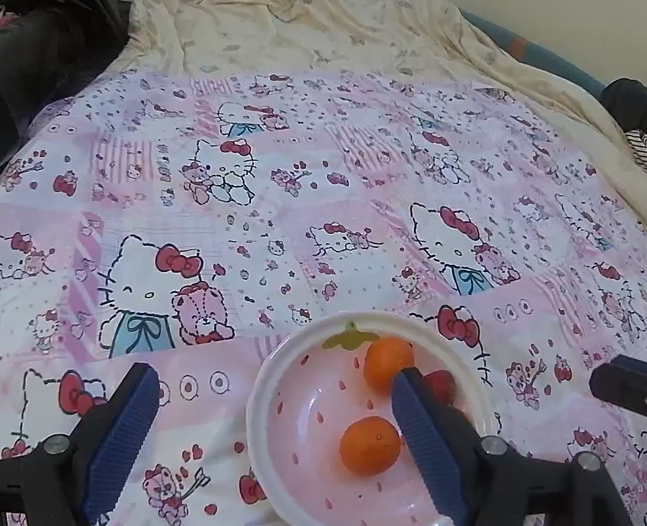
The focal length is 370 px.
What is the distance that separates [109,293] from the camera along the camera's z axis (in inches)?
10.84

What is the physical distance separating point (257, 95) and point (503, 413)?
2.061 ft

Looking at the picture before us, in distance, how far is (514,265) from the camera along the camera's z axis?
398 mm

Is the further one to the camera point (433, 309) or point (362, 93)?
point (362, 93)

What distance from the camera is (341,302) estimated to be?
326 millimetres

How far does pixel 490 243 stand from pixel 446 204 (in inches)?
3.04

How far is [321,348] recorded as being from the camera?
293 mm

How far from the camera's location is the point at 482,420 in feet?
0.872

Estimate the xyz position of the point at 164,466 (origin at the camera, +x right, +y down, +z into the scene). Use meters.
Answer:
(-0.108, 0.144, 0.212)

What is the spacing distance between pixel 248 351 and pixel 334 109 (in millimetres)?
464

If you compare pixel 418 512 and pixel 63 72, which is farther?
pixel 63 72

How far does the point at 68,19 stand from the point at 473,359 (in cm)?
111.1

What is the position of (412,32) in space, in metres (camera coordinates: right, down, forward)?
(0.348, -0.827, 1.112)

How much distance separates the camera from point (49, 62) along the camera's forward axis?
0.543 metres

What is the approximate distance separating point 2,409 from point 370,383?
28.8cm

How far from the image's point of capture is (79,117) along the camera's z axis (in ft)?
1.194

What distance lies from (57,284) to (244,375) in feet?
0.577

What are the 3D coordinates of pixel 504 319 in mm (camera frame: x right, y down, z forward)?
(189, 56, 345)

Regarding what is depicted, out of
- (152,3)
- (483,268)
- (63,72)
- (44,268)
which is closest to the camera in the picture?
(44,268)

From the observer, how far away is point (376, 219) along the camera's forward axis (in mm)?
417

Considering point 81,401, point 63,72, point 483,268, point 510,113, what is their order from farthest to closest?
point 510,113 > point 63,72 > point 483,268 > point 81,401

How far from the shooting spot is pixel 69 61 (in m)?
0.649
